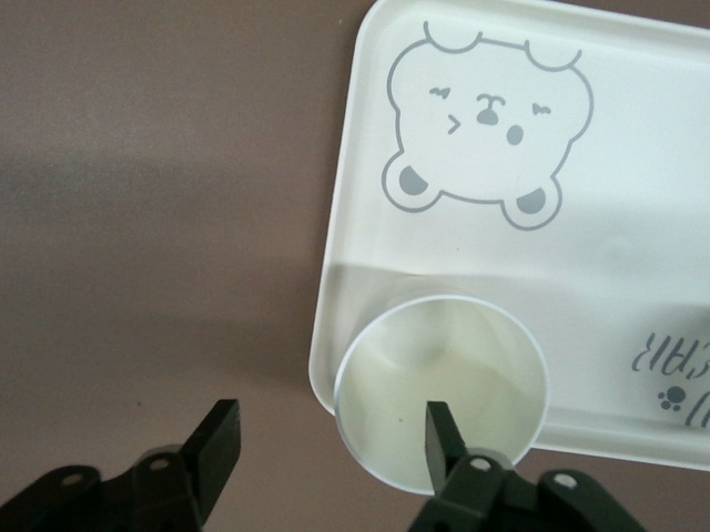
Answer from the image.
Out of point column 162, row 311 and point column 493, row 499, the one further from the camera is point column 162, row 311.
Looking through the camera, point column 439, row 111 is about 21.0 cm away.
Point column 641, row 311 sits 23.2 cm from the camera.
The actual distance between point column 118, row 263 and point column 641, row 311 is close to 28.2 cm.
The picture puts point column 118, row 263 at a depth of 22.5 cm.
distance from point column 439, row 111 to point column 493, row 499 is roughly 17.1 cm
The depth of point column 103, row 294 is 22.8 cm.
